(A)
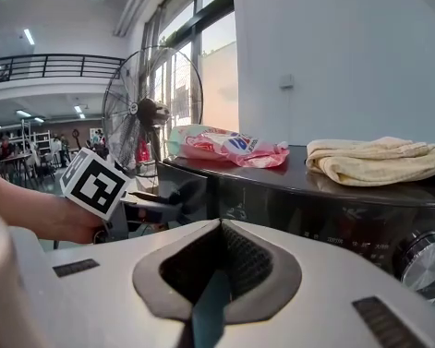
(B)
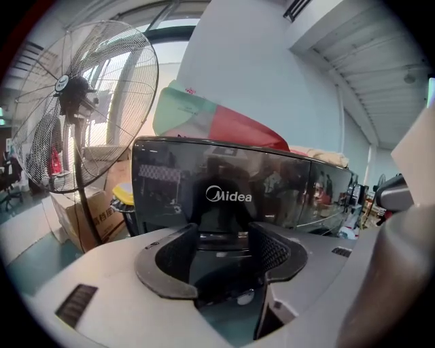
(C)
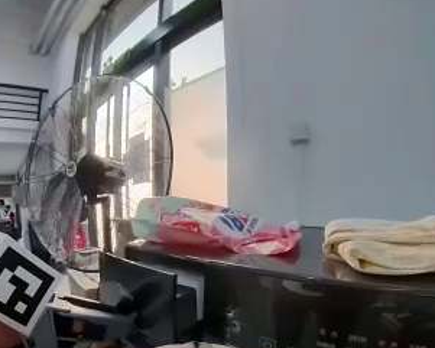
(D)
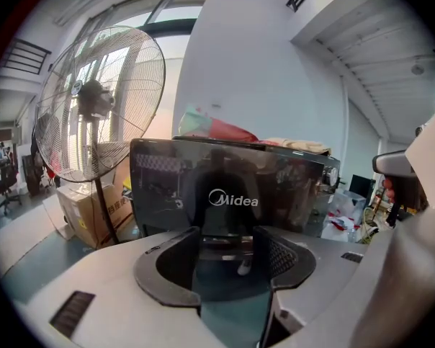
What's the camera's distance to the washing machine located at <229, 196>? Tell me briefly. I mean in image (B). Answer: About 8.8cm from the camera.
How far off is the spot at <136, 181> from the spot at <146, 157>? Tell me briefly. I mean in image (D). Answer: Roughly 2.5cm in a straight line.
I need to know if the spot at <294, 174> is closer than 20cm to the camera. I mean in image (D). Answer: yes
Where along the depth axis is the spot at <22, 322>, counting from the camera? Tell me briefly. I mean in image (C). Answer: It's roughly 11.0cm from the lens.
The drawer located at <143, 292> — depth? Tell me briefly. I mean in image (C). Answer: The depth is 22.1cm.
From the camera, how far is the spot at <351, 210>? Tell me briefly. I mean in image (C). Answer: About 80.4cm from the camera.
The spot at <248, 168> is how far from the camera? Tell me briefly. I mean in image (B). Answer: About 8.7cm.
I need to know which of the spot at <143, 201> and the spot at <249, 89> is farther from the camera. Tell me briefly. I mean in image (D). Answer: That would be the spot at <249, 89>.
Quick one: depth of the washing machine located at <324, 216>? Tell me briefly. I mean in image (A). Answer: Approximately 11.8cm.
